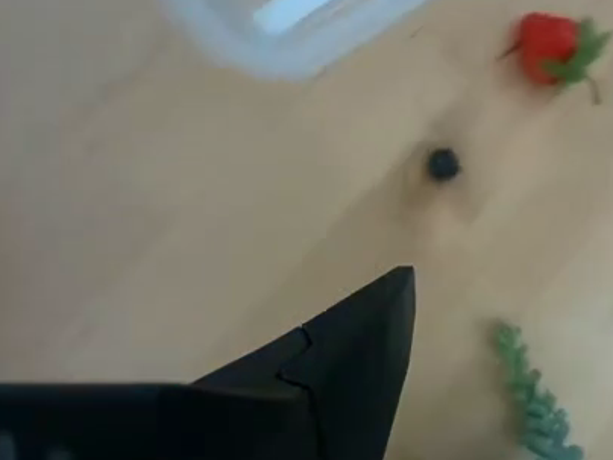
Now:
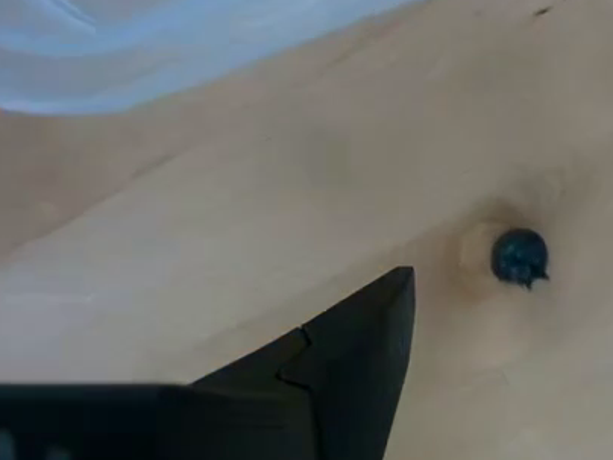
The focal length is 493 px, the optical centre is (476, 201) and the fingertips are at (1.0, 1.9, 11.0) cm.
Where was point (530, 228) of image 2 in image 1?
[444, 146]
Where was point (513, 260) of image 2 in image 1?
[442, 165]
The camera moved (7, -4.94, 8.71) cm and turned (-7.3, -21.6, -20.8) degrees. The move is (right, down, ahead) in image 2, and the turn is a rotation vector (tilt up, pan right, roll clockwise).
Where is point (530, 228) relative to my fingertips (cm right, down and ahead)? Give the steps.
Same point in image 1: (444, 146)
Lens distortion: small
Corrected for the turn = (444, 146) rotated by (7.3, 21.6, 20.8) degrees = (669, 104)
Parallax in x = 669 - 530 = 139 px
Pixels from centre = 669 - 476 = 193 px
Depth = (focal length * move right - pixels from centre * move ahead) / parallax = (493 * 7 - 193 * 8.71) / 139 = (3451 - 1681.03) / 139 = 1769.97 / 139 = 12.7 cm
Right of the camera = (x - centre x) * depth / focal length = (530 - 476) * 12.7 / 493 = 1.4 cm
Down from the camera = (y - centre y) * depth / focal length = (228 - 201) * 12.7 / 493 = 0.7 cm
Offset = (right, down, depth) - fingertips = (1.4, 0.7, 12.7) - (1.0, 1.9, 11.0) = (0.4, -1.2, 1.7) cm
Between the fingers? no
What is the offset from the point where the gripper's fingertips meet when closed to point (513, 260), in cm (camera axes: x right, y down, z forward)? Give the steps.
Same point in image 1: (442, 165)
Lens distortion: small
Corrected for the turn = (442, 165) rotated by (7.3, 21.6, 20.8) degrees = (659, 123)
Parallax in x = 659 - 513 = 146 px
Pixels from centre = 659 - 476 = 183 px
Depth = (focal length * move right - pixels from centre * move ahead) / parallax = (493 * 7 - 183 * 8.71) / 146 = (3451 - 1593.93) / 146 = 1857.07 / 146 = 12.7 cm
Right of the camera = (x - centre x) * depth / focal length = (513 - 476) * 12.7 / 493 = 1.0 cm
Down from the camera = (y - centre y) * depth / focal length = (260 - 201) * 12.7 / 493 = 1.5 cm
Offset = (right, down, depth) - fingertips = (1.0, 1.5, 12.7) - (1.0, 1.9, 11.0) = (0.0, -0.4, 1.7) cm
Between the fingers? no
